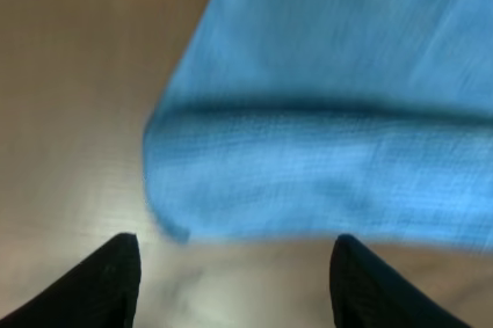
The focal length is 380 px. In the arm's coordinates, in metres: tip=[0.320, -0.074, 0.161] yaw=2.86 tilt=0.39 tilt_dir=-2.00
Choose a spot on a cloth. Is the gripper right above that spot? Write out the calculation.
Cloth: pixel (376, 113)
Spot straight below the gripper: (215, 152)
Offset right in the picture ~ 0.115 m
Offset up in the picture ~ 0.028 m
Picture right, in the arm's axes = (cos(yaw), sin(yaw)) = (cos(2.86), sin(2.86)) = (-0.961, 0.278)
Picture up, in the arm's axes = (-sin(yaw), cos(yaw)) = (-0.278, -0.961)
Move = offset right * picture right + offset up * picture up = 0.115 * (-0.961, 0.278) + 0.028 * (-0.278, -0.961) = (-0.118, 0.005) m
Target = tip + move = (0.320, -0.074) + (-0.118, 0.005) = (0.202, -0.069) m
Distance to move = sqrt((-0.118)**2 + 0.005**2) = 0.118 m
Lined up (within 0.02 m)? 0.118 >= 0.02, so no
